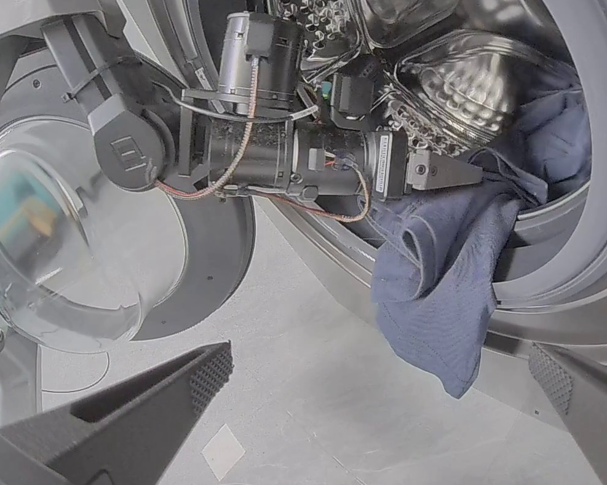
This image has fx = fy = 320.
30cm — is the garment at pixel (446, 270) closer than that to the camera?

Yes.

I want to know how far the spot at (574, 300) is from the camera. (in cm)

13.6cm.

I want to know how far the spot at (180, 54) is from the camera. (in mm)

293mm.

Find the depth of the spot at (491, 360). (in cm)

28.7cm.

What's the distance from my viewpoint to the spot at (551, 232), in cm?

17.8cm.

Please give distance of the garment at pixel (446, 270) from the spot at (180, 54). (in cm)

32.7cm.

